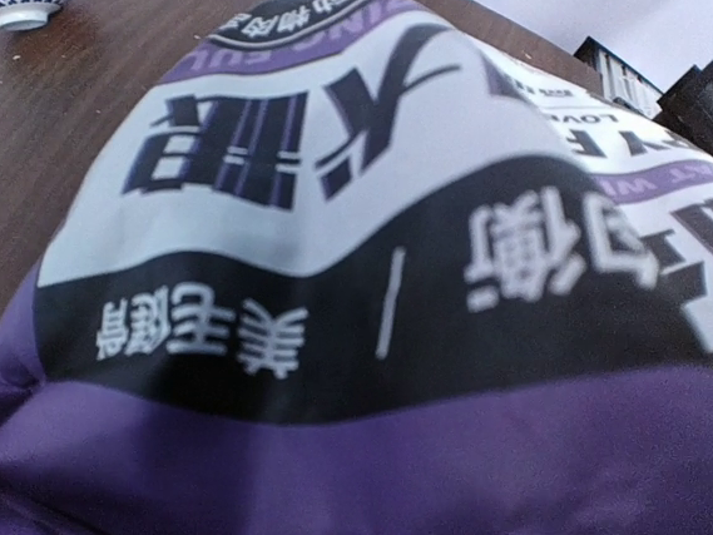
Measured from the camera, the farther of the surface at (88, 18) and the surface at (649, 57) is the surface at (649, 57).
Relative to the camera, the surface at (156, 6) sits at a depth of 312 mm.
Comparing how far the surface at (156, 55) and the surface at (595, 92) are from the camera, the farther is the surface at (595, 92).
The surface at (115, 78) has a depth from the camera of 271 mm.
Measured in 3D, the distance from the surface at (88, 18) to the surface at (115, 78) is 108 mm.
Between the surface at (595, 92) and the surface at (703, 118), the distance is 170 mm.
